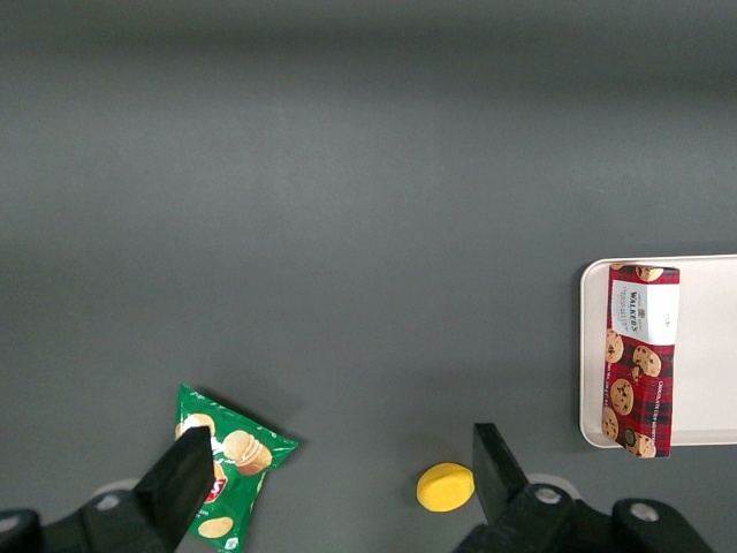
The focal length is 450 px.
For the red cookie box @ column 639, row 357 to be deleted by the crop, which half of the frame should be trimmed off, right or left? right
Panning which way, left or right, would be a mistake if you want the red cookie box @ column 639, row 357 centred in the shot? left
